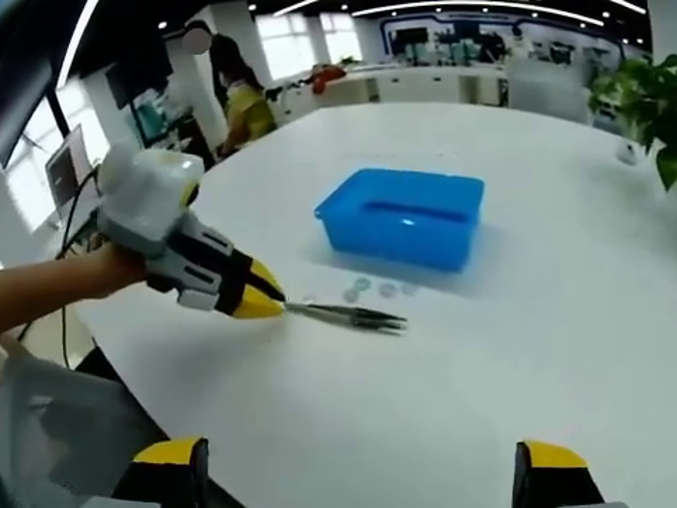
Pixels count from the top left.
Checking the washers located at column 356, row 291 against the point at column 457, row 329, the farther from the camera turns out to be the washers located at column 356, row 291.
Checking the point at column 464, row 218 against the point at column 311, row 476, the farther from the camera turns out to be the point at column 464, row 218.
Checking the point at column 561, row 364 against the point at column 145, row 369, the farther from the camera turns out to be the point at column 145, row 369.
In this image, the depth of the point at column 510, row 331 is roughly 21.0cm.
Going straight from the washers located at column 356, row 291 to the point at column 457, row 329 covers 10.4cm.
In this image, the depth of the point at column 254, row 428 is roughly 19.5cm.
